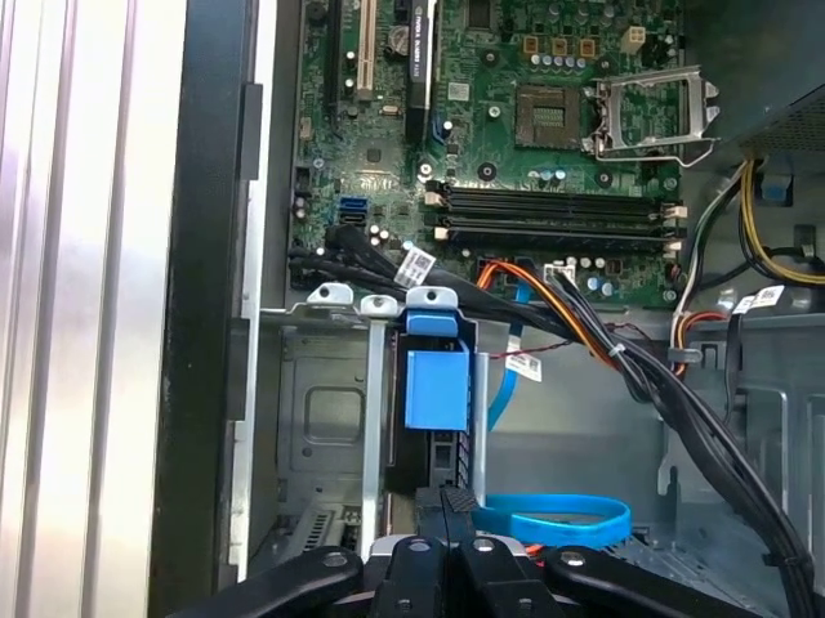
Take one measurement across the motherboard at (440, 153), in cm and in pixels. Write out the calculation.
Real span ≈ 23.1 cm
Endpoints: (297, 153), (667, 153)
Span in the image = 667 - 297 = 370 px
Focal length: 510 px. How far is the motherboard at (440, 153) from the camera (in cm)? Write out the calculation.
Distance from the camera = focal length × real span / span in the image = 510 × 23.1 / 370 = 31.8 cm
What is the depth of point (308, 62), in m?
0.323
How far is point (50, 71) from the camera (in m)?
0.337
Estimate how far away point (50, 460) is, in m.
0.321
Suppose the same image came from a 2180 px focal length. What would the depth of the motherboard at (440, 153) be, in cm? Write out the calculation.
Distance from the camera = focal length × real span / span in the image = 2180 × 23.1 / 370 = 136.1 cm
